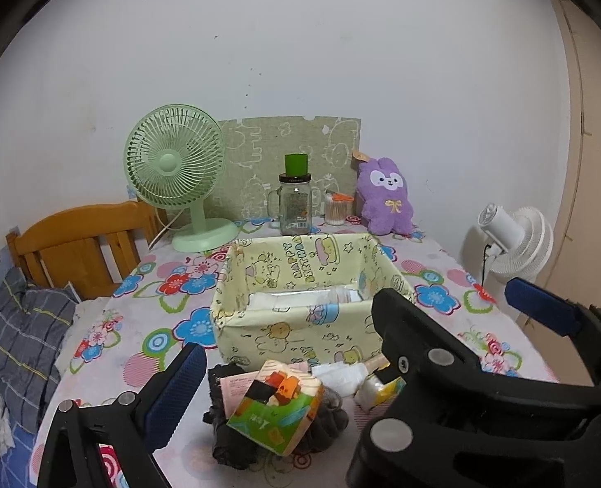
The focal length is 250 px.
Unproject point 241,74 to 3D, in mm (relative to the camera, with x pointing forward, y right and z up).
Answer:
(541, -154, 446)

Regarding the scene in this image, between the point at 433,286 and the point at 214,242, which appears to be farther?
the point at 214,242

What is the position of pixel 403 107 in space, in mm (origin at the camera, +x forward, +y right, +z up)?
(606, 285, 398)

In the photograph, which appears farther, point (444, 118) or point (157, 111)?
point (444, 118)

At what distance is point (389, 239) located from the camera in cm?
57.1

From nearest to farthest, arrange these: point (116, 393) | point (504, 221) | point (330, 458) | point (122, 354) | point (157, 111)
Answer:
point (330, 458) < point (116, 393) < point (122, 354) < point (157, 111) < point (504, 221)

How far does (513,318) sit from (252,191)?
57.93 inches

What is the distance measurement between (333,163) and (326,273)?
40.7 cm

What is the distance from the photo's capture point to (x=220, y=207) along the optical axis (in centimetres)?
69.2

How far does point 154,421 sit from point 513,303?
191 mm

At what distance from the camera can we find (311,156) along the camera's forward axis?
2.158ft

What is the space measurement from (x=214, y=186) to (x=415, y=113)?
58.3 cm

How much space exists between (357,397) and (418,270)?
306 mm

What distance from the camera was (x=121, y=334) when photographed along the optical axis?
0.975ft

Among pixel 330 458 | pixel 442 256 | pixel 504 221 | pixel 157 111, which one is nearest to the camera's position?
pixel 330 458

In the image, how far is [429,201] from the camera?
731mm

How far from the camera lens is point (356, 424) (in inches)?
7.61

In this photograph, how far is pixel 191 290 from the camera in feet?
1.324

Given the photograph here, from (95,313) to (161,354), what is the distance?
1.207 ft

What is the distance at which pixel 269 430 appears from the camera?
0.152 metres

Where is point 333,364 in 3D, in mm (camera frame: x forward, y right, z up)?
(245, 34, -127)

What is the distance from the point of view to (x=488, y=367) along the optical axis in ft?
0.746
